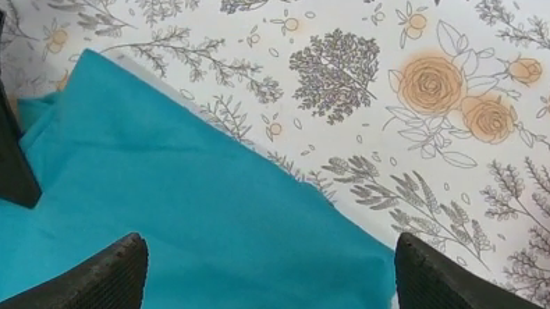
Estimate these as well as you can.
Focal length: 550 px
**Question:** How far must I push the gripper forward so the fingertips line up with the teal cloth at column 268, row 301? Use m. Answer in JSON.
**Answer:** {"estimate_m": 0.060}

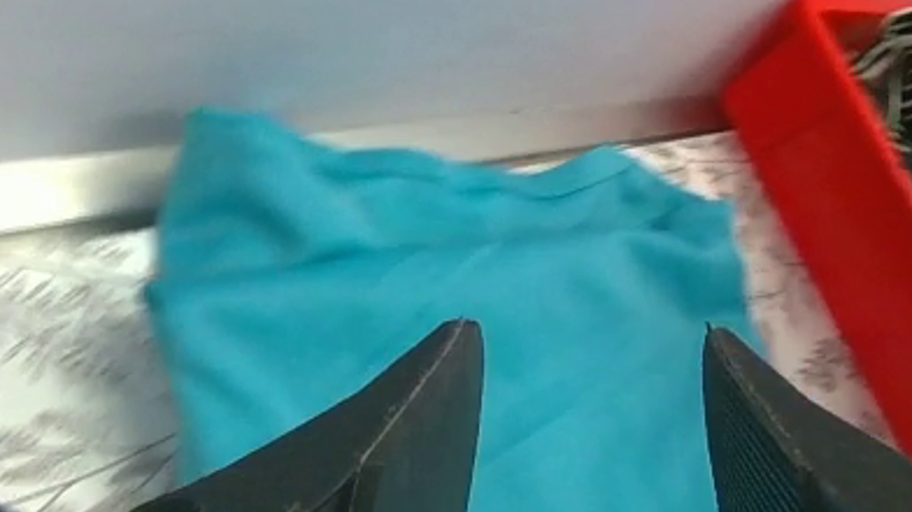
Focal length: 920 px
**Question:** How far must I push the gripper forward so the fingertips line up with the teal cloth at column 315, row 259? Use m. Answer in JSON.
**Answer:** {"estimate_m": 0.079}

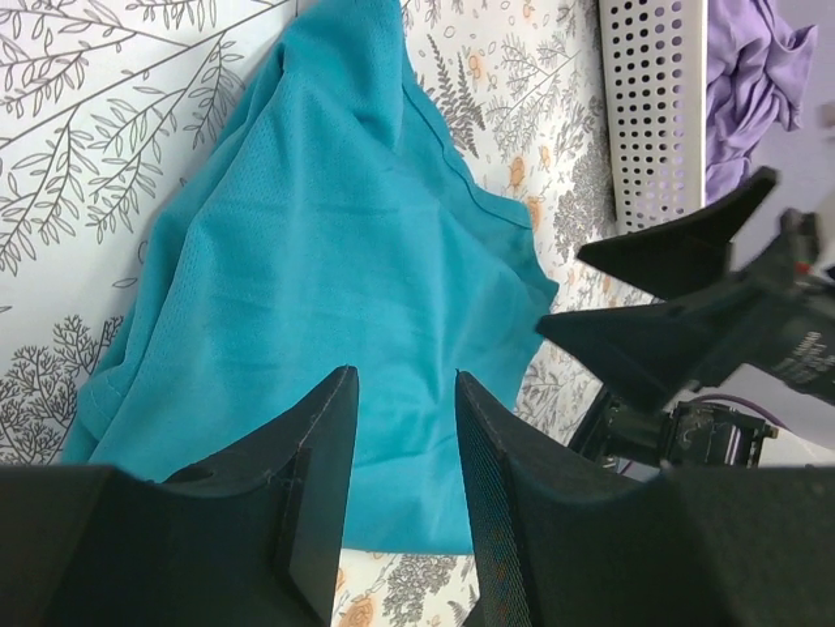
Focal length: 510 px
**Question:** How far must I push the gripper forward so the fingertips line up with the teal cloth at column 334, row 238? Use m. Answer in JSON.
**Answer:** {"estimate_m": 0.076}

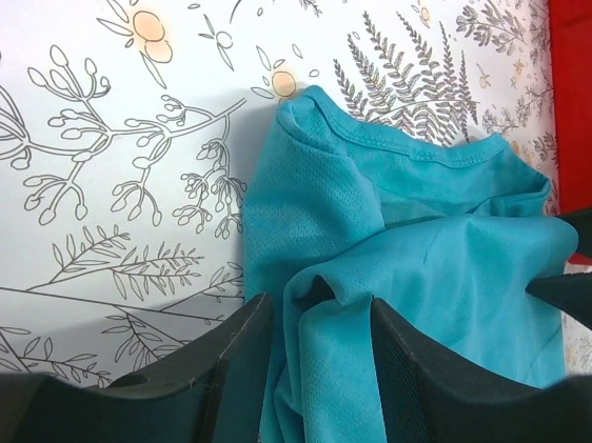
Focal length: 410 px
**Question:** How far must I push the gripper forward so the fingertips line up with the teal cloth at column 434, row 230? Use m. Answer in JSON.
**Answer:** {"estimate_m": 0.061}

